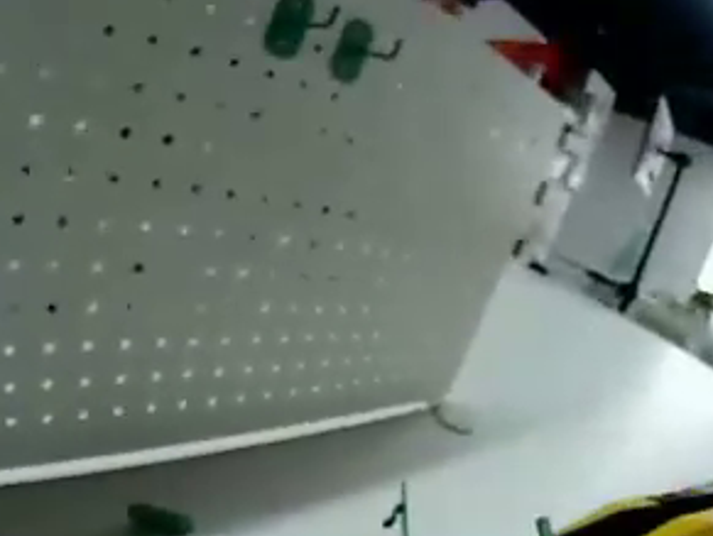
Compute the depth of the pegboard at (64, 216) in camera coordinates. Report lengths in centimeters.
24.9 cm
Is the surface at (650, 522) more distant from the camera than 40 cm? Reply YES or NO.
NO
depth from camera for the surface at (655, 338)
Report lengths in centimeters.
161.4 cm
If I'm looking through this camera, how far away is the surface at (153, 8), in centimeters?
23.4 cm
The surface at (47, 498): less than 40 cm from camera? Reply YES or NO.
YES
